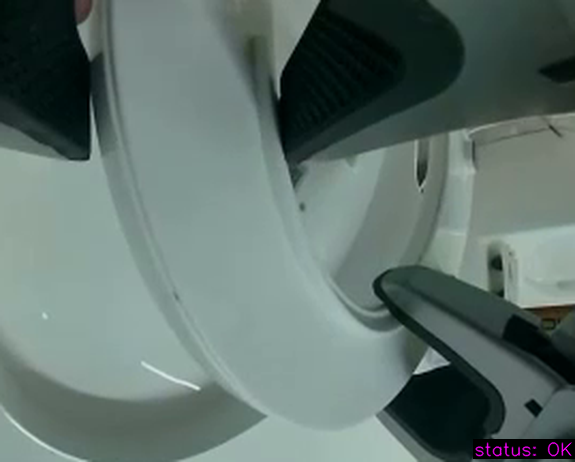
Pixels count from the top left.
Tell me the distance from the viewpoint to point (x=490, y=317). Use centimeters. The camera sees point (x=490, y=317) at a depth of 13.6 cm.
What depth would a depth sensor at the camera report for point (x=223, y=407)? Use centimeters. Point (x=223, y=407) lies at roughly 25.2 cm from the camera.
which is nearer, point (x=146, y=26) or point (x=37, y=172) The nearer to the camera, of point (x=146, y=26) and point (x=37, y=172), is point (x=146, y=26).
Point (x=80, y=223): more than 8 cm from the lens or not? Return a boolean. true
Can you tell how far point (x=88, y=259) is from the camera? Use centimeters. The range from the camera to point (x=88, y=259) is 19.8 cm.
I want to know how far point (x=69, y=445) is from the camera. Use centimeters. The range from the camera to point (x=69, y=445) is 14.9 cm.
